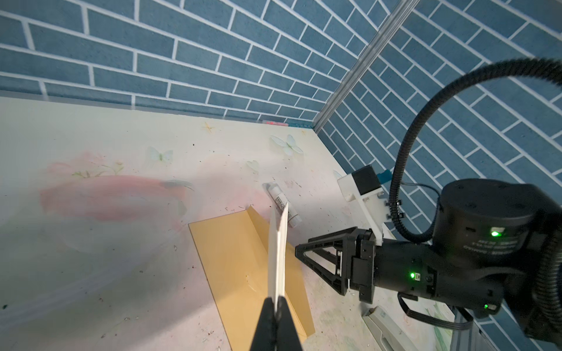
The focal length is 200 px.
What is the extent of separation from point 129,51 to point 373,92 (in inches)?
26.99

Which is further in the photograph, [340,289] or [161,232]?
[161,232]

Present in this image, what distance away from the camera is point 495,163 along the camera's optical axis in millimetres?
499

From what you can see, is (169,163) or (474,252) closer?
(474,252)

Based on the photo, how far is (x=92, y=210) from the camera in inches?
10.33

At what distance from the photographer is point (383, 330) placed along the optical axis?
359 millimetres

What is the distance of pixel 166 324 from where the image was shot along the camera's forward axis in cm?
23.3

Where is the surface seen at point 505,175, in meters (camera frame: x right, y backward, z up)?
(0.575, -0.488, 0.039)

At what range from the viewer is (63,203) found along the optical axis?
0.820ft

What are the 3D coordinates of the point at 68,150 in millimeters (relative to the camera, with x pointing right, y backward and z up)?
(-301, -290, 59)

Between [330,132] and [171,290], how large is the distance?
752 millimetres

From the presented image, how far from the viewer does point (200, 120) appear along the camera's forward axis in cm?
47.4

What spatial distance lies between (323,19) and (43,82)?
57.6cm

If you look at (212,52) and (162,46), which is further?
(212,52)

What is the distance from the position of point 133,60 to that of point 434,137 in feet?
2.505

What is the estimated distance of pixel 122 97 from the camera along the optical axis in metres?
0.400

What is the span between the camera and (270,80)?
1.805 ft

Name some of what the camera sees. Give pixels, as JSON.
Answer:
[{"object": "white glue stick", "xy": [282, 206]}, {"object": "letter", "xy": [278, 252]}]
